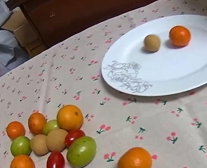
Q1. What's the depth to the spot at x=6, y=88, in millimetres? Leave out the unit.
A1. 482

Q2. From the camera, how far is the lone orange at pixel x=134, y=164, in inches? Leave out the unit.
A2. 6.8

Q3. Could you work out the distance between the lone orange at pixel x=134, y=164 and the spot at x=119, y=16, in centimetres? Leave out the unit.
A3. 38.7

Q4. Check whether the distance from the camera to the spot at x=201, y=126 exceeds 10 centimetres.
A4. Yes.

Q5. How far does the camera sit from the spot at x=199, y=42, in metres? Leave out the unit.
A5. 0.297

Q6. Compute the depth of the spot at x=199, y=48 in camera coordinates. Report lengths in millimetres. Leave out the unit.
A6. 286

